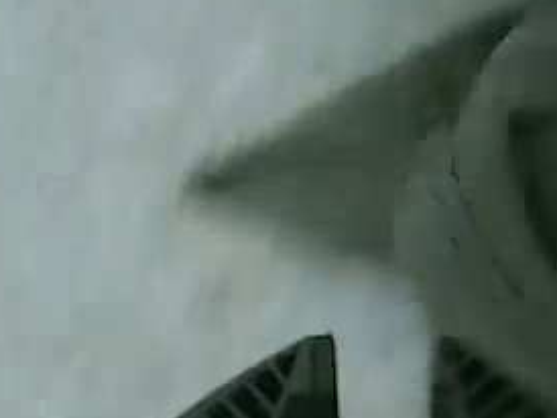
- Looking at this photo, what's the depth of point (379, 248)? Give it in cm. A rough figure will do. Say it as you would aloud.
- thirty centimetres
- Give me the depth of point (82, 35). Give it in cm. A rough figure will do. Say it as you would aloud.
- thirty-five centimetres
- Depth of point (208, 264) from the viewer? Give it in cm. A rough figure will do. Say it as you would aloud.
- thirty-two centimetres
